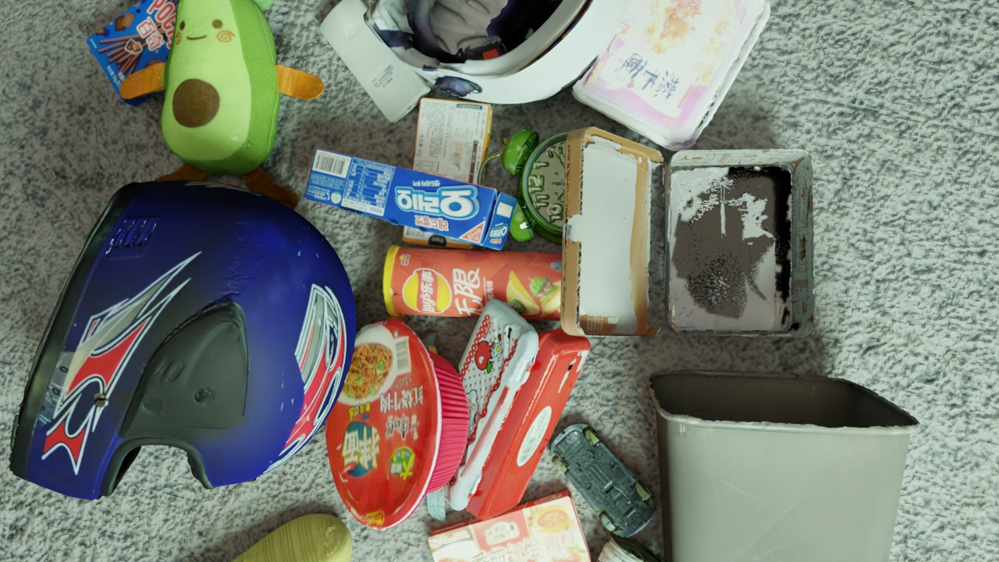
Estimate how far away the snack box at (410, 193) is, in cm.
70.3
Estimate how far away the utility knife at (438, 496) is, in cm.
74.7
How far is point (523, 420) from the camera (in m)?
0.646
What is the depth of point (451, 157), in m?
0.733
